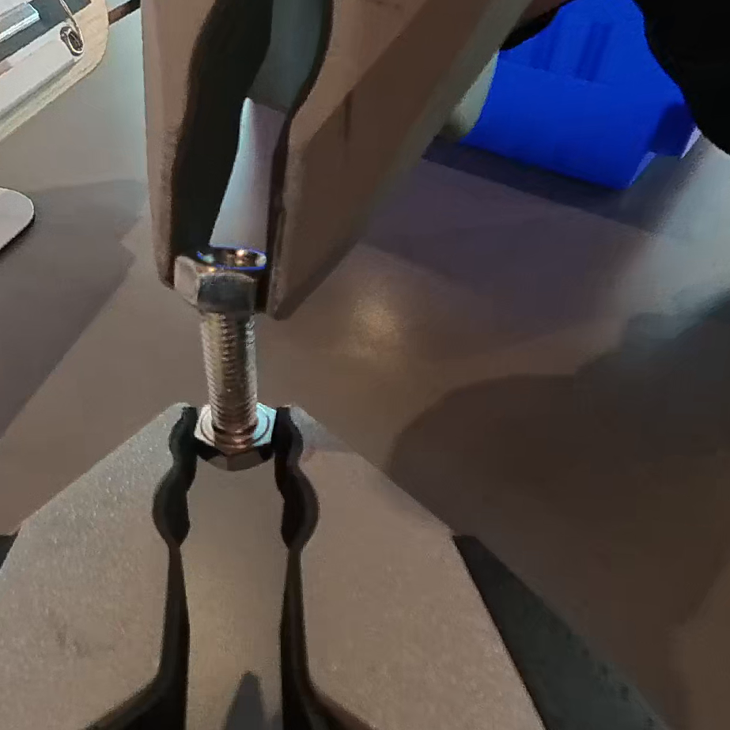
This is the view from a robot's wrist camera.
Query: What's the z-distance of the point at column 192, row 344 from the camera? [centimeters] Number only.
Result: 28.4
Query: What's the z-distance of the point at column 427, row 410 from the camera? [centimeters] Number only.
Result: 27.0
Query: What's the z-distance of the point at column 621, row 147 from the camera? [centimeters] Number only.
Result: 38.8
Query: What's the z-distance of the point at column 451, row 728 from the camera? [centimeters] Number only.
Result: 6.5
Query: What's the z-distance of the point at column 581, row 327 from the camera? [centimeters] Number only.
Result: 31.7
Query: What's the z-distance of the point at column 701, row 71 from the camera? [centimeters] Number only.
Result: 25.3
